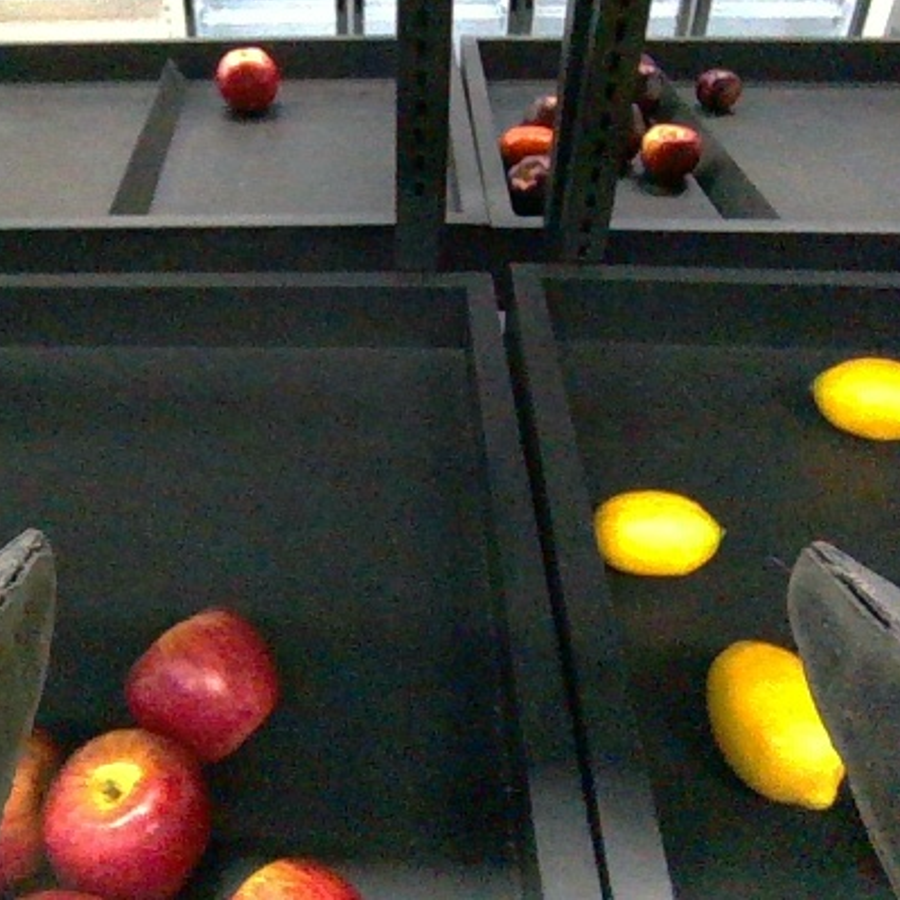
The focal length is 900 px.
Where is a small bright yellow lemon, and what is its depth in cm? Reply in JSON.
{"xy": [657, 533], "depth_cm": 60.3}
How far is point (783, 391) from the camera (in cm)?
79.7
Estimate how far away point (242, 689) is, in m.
0.496
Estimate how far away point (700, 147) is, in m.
1.202
